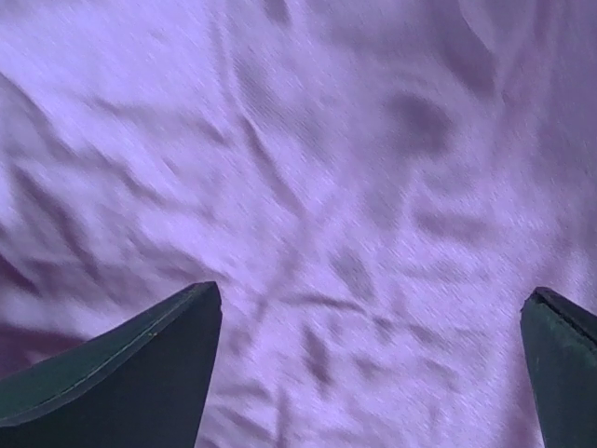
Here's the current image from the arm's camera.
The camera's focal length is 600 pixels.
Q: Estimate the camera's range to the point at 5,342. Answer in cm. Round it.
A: 31 cm
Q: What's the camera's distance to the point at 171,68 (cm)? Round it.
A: 20 cm
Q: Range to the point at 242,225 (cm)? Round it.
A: 21 cm
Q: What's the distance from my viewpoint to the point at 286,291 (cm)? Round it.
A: 21 cm
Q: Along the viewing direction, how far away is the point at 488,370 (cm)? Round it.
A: 19 cm
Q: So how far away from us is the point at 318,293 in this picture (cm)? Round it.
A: 21 cm
